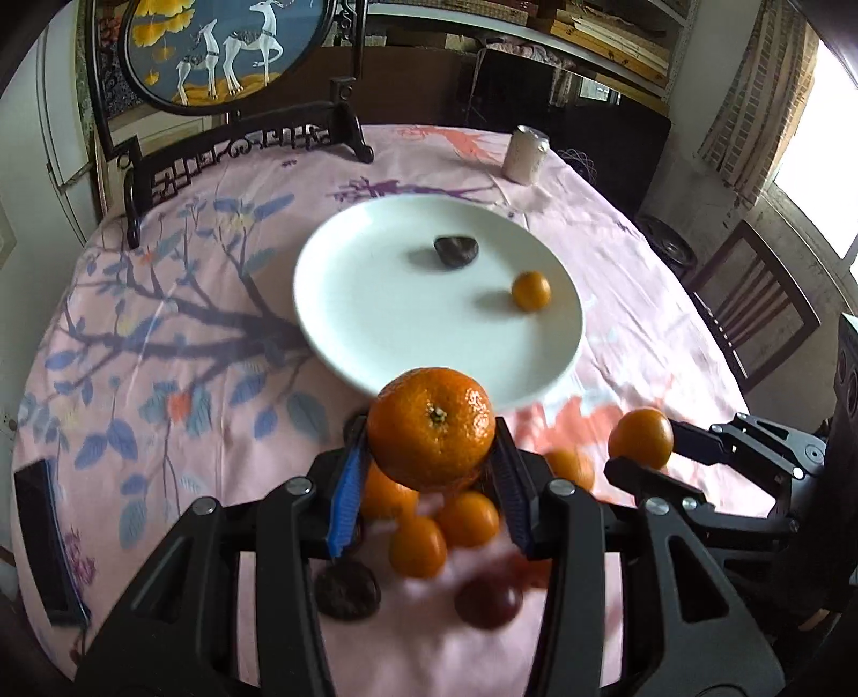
The width across the tangerine at pixel column 430, row 424 works out to 0.04 metres.
Comparing the tangerine at pixel column 430, row 424 and the white plate at pixel column 379, row 308, the more distant object is the white plate.
